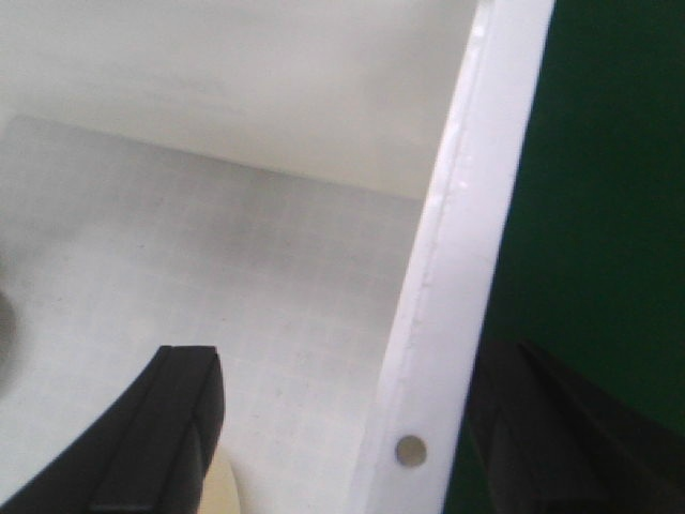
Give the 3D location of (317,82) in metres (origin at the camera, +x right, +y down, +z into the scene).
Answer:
(-0.010, -0.075, 0.255)

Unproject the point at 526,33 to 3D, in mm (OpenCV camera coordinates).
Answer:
(45, -50, 130)

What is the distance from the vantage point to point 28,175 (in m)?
0.40

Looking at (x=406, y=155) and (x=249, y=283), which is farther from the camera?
(x=249, y=283)

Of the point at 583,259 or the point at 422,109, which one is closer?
the point at 422,109

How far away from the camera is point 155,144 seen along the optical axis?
0.39 m

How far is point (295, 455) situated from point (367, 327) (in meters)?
0.08

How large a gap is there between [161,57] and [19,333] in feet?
0.70

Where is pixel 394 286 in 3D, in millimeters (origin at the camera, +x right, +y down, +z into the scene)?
(35, 28, 336)

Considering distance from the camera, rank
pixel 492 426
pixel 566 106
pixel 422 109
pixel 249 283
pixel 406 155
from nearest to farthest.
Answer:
pixel 492 426
pixel 422 109
pixel 406 155
pixel 249 283
pixel 566 106

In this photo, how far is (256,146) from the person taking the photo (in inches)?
13.53

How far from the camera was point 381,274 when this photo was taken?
0.34m

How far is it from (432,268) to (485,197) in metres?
0.02

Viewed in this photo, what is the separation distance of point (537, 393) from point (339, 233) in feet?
0.83

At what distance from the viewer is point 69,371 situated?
1.136 ft

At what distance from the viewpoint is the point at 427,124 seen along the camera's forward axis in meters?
0.26

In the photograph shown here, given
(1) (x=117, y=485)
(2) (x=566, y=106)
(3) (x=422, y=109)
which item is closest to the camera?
(1) (x=117, y=485)

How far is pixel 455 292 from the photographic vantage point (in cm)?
10.8

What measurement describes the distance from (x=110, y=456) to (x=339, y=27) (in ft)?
0.58

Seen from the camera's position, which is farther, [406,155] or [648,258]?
[648,258]

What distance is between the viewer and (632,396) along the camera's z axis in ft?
1.10

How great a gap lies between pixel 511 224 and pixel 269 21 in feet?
0.75

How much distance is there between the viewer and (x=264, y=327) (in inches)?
13.24
